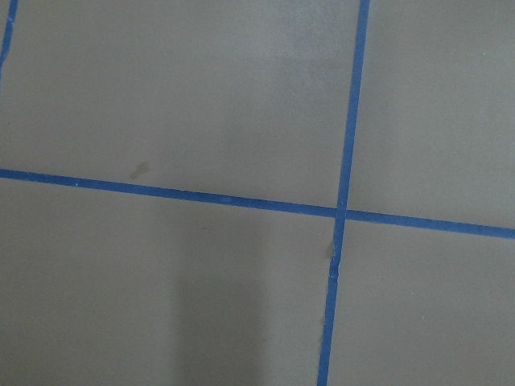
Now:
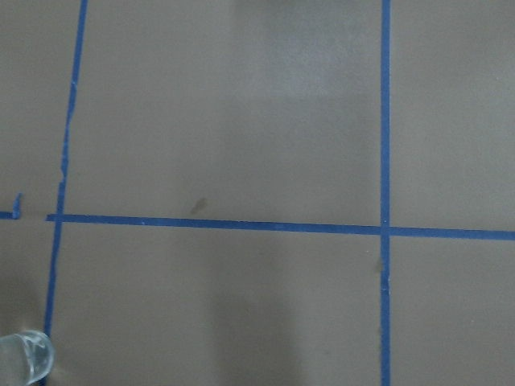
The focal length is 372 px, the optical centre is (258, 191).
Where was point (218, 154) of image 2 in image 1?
[166, 114]
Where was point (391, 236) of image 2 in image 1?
[346, 220]
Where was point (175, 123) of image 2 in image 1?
[120, 74]
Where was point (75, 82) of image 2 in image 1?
[12, 19]
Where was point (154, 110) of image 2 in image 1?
[98, 57]
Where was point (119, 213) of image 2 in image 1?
[51, 171]
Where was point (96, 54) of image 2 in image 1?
out of view
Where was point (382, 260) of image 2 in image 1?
[334, 246]
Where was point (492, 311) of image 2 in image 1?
[445, 309]
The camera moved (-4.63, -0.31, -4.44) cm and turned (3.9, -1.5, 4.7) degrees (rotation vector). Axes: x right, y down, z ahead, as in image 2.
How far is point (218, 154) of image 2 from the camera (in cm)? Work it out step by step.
In image 1: (166, 114)
Lens distortion: small
Corrected for the turn = (166, 114) rotated by (-3.9, 1.5, -4.7) degrees = (172, 148)
Disparity in x = 172 − 218 = -46 px
Pixels from centre = 172 − 258 = -86 px
Depth = (focal length × move right − pixels from centre × move ahead) ÷ disparity = (372 × (-4.63) − (-86) × (-4.44)) ÷ (-46) = (-1722.36 − 381.84) ÷ (-46) = -2104.2 ÷ (-46) = 45.7 cm
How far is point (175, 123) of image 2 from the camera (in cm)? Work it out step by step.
In image 1: (120, 74)
Lens distortion: small
Corrected for the turn = (120, 74) rotated by (-3.9, 1.5, -4.7) degrees = (125, 113)
Disparity in x = 125 − 175 = -50 px
Pixels from centre = 125 − 258 = -133 px
Depth = (focal length × move right − pixels from centre × move ahead) ÷ disparity = (372 × (-4.63) − (-133) × (-4.44)) ÷ (-50) = (-1722.36 − 590.52) ÷ (-50) = -2312.88 ÷ (-50) = 46.3 cm
